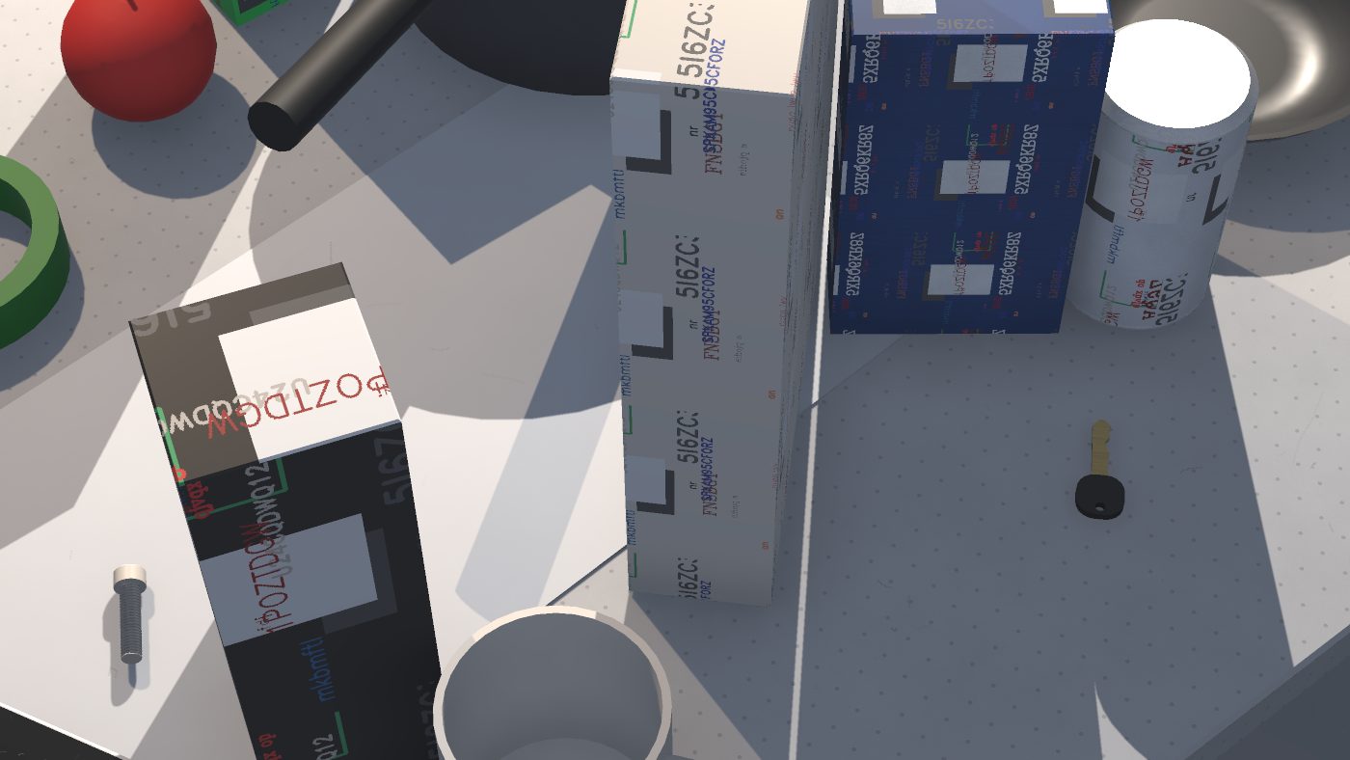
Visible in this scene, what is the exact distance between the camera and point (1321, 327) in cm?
103.3

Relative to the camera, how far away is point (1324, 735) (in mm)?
1639

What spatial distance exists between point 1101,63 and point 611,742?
12.03 inches

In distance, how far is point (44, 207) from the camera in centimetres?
104.5

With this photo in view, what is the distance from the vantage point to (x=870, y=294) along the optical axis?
1009mm

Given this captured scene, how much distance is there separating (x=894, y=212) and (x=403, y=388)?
21.4 cm

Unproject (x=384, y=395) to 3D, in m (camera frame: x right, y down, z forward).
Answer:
(-0.087, 0.005, 0.745)

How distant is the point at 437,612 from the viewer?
0.95m

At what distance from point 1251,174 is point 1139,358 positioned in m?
0.12

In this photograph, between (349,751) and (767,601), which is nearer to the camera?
(349,751)

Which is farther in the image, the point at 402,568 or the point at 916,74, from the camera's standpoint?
the point at 916,74

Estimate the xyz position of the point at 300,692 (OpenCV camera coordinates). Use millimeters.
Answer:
(-126, 105, 835)

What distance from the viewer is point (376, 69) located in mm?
1126

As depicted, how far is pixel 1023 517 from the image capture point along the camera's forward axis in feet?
3.21

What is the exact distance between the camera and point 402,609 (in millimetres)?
819

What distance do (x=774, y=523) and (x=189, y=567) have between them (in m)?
0.23
